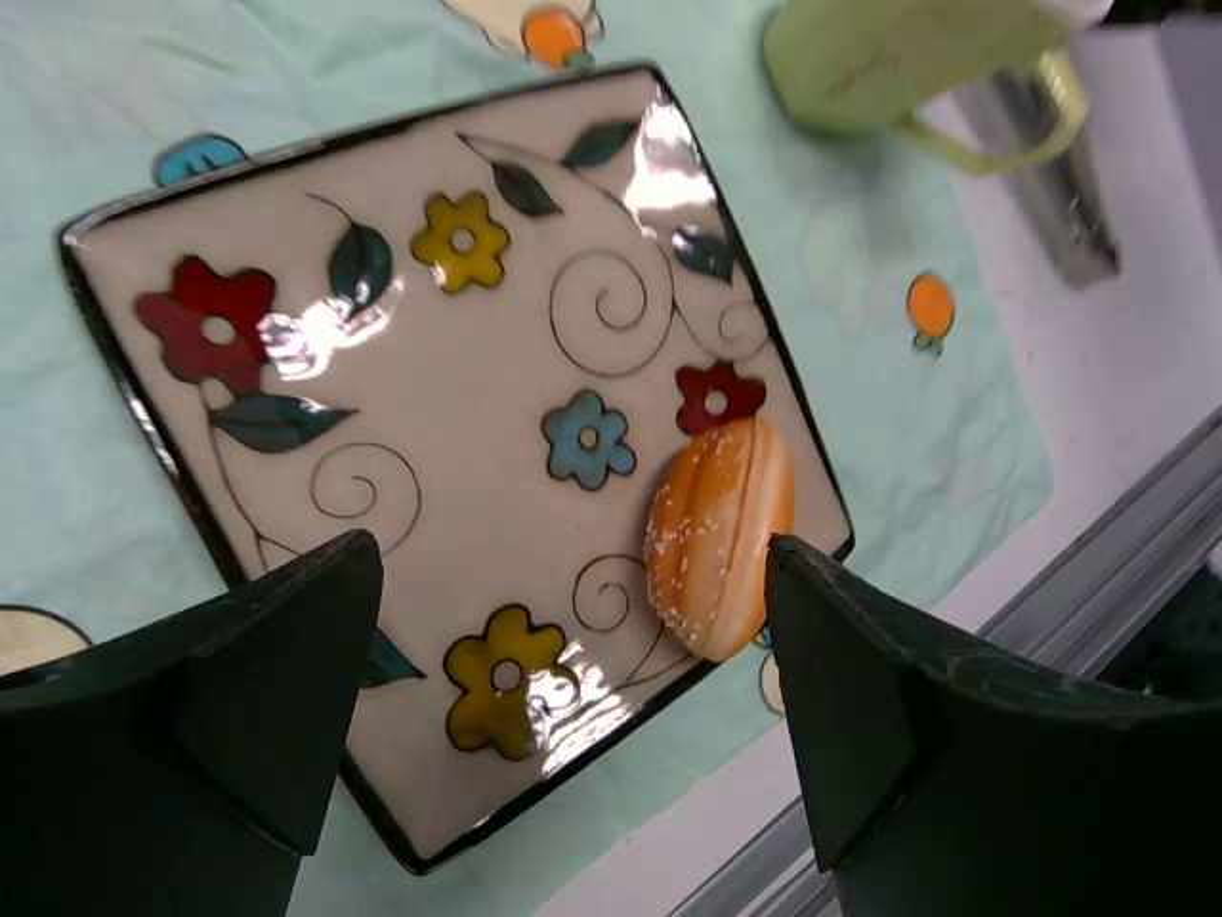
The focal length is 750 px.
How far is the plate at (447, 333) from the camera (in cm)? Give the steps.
Physical size ≈ 21.4 cm
Edge pixels: (344, 135), (638, 724)
Size in pixels = √((638 - 344)² + (724 - 135)²) = 658 px
Depth = focal length × physical size / size in pixels = 750 × 21.4 / 658 = 24.4 cm
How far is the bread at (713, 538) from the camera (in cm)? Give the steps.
Physical size ≈ 7.7 cm
Edge pixels: (683, 643), (750, 418)
Size in pixels = √((750 - 683)² + (643 - 418)²) = 235 px
Depth = focal length × physical size / size in pixels = 750 × 7.7 / 235 = 24.6 cm
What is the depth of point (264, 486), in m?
0.215
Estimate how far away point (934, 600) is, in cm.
35.9
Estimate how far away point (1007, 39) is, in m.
0.251
